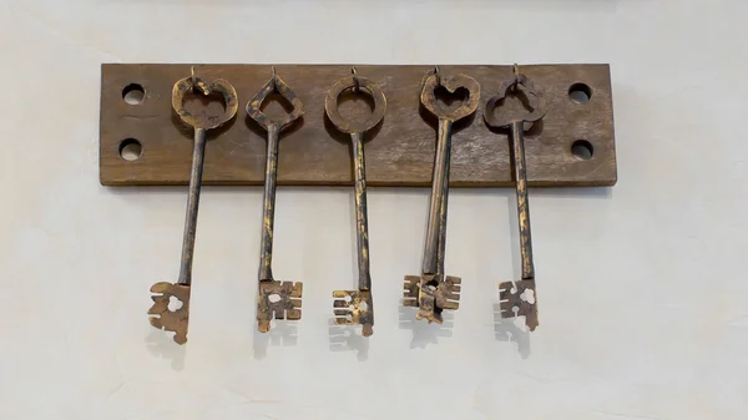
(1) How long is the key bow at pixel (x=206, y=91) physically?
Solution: approx. 5.0 centimetres
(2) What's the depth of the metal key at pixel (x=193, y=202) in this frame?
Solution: approx. 85.0 centimetres
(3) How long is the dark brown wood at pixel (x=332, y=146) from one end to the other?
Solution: approx. 38.5 centimetres
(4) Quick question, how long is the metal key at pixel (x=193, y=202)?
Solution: approx. 18.8 centimetres
